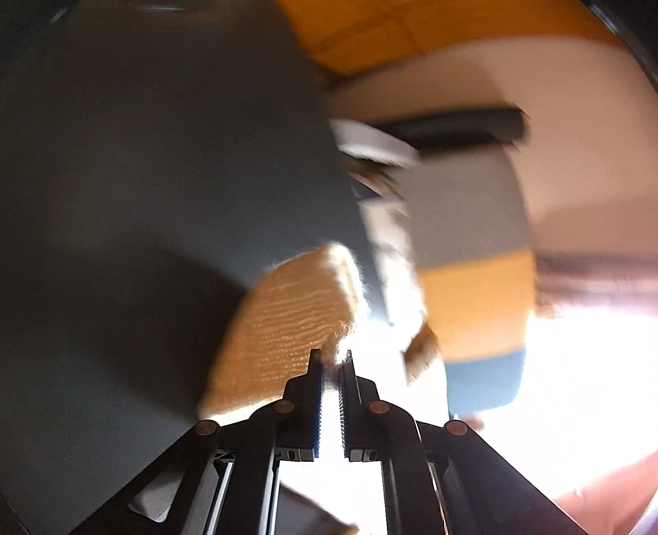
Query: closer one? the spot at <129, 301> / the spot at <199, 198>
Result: spot at <129, 301>
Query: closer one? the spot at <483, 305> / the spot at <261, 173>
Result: spot at <261, 173>
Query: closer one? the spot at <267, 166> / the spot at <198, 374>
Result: spot at <198, 374>
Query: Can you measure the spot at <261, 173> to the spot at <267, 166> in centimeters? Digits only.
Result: 1.1
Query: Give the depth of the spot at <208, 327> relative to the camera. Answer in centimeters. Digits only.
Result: 16.3
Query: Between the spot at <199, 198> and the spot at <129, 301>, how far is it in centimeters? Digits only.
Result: 9.2
